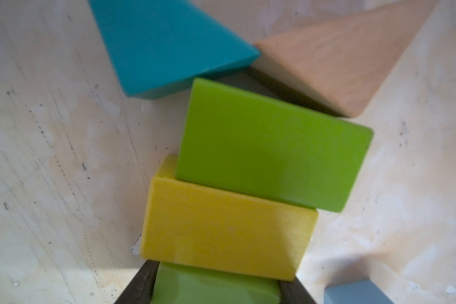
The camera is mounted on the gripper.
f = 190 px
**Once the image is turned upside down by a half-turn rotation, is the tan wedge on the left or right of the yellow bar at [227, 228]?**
left

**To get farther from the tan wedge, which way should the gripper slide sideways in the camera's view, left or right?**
left

